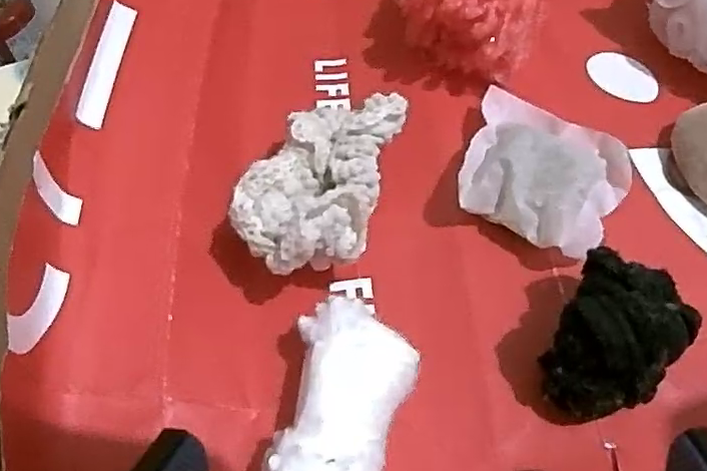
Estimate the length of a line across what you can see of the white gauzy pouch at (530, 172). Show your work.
Actual size: about 5.2 cm
Opposite edges: (468, 146), (615, 208)
Size in the image = sqrt((615 - 468)^2 + (208 - 146)^2) = 160 px
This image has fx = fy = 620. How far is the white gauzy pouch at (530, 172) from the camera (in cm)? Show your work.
Depth = focal length * actual size / size in the image = 620 * 5.2 / 160 = 20.1 cm
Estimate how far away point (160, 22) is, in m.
0.201
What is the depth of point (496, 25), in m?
0.199
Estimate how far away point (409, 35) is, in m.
0.224
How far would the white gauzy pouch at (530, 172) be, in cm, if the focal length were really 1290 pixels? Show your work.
Depth = focal length * actual size / size in the image = 1290 * 5.2 / 160 = 41.9 cm
